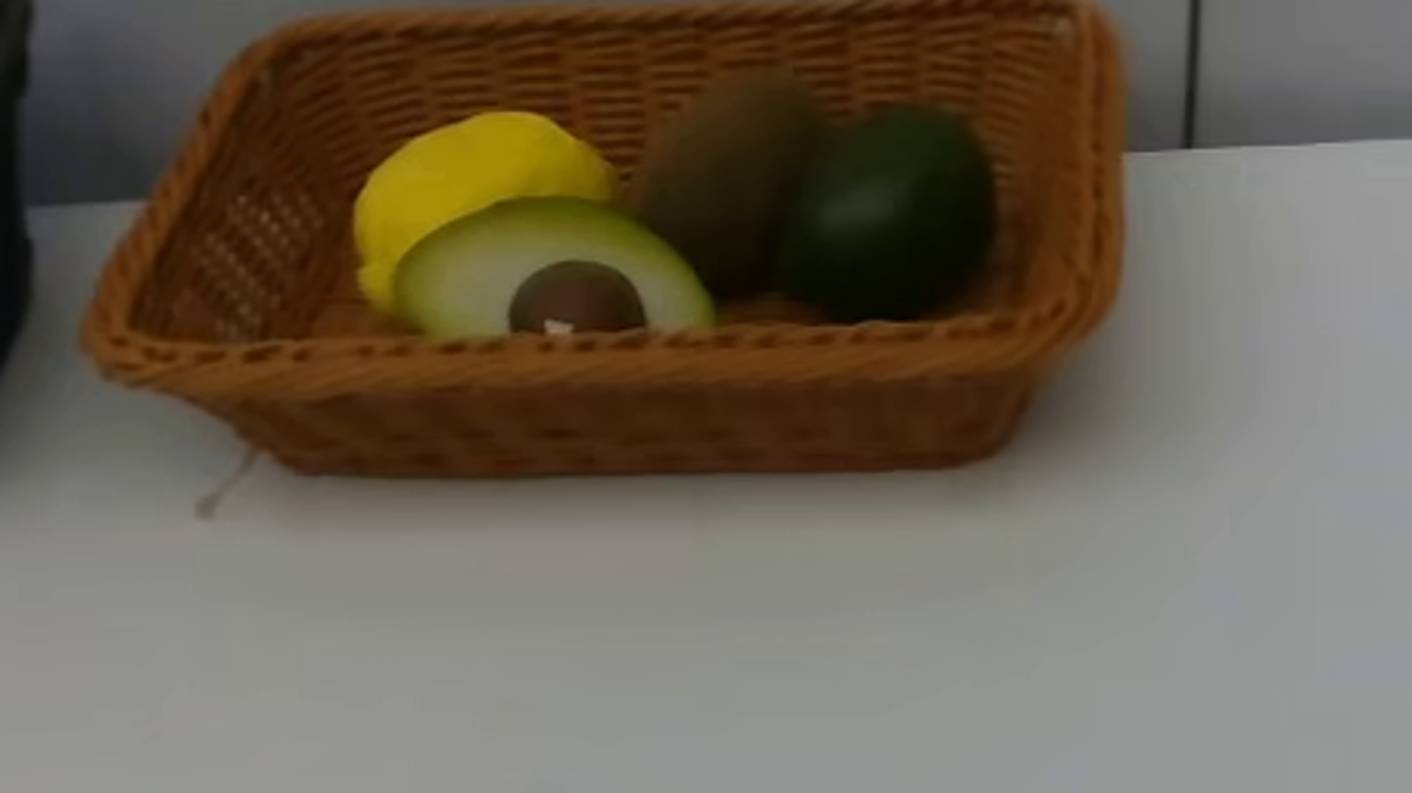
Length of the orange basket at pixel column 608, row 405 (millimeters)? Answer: 288
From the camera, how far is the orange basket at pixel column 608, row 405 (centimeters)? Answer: 52.6
